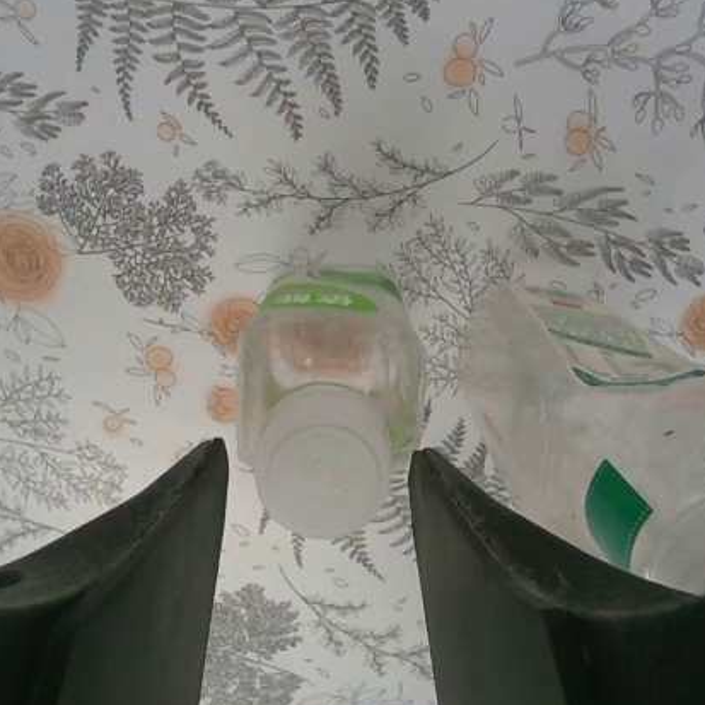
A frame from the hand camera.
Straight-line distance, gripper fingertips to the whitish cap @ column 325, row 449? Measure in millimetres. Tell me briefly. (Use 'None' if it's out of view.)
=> approx 7 mm
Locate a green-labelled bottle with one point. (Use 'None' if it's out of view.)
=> column 325, row 347
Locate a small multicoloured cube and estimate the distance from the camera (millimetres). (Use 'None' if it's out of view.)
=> None
